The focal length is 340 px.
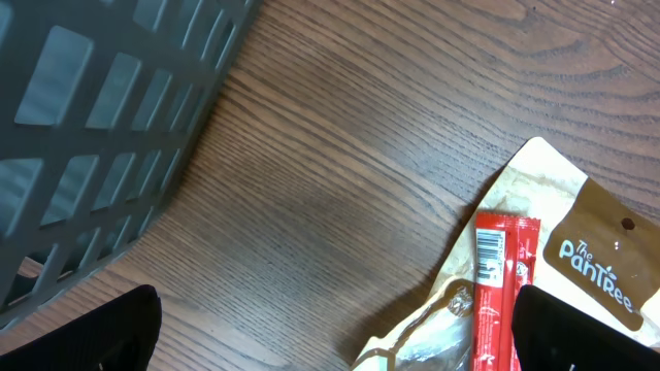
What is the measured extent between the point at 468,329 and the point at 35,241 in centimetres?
21.8

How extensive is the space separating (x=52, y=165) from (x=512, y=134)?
233 mm

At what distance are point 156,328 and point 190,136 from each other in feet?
0.485

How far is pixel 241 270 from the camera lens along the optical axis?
0.237 meters

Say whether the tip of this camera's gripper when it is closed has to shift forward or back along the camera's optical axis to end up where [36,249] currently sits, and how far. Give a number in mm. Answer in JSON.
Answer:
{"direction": "forward", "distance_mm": 21}

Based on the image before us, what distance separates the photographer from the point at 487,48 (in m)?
0.211

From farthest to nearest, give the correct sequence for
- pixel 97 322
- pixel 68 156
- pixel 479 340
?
pixel 479 340 > pixel 68 156 > pixel 97 322

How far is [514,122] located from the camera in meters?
0.213

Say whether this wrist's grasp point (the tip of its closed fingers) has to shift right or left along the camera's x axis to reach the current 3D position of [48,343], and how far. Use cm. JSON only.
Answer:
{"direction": "left", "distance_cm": 5.3}

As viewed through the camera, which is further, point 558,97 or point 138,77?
point 558,97

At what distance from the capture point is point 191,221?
9.30 inches

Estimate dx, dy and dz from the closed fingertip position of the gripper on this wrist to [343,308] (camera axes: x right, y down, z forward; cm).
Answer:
(0.9, 5.2, 13.8)

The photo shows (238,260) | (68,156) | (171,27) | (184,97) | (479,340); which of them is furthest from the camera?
(238,260)

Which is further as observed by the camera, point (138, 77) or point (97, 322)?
point (138, 77)

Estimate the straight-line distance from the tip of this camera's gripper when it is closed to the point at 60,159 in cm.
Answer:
9.7

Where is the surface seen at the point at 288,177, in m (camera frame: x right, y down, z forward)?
(-0.030, -0.006, 0.228)

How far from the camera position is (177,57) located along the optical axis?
147 millimetres

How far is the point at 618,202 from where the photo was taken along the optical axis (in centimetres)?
21.0

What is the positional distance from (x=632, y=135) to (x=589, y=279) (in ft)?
0.316

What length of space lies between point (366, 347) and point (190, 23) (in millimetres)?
207

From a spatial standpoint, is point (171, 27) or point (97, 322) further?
point (171, 27)

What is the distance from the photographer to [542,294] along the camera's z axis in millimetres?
83

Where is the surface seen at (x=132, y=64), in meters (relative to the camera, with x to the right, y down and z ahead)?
(-0.072, -0.044, 0.120)

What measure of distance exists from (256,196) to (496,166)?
161 mm

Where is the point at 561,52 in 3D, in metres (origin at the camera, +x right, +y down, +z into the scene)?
(0.144, -0.084, 0.208)

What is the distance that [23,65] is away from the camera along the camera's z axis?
0.261 ft

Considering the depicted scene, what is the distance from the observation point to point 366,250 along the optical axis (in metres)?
0.228
